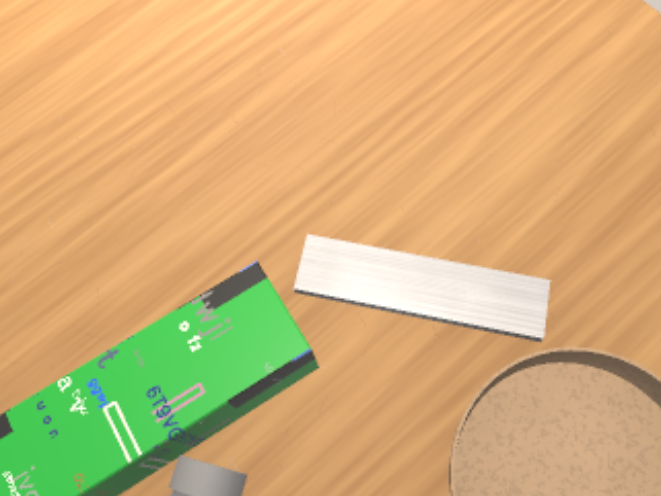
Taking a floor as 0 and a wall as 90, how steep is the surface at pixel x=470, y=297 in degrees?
0
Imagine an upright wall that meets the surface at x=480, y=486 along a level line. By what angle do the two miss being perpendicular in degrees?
0
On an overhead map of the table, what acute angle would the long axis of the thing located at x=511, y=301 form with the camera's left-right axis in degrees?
13
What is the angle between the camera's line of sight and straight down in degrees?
20
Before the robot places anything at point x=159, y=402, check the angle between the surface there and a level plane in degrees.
0
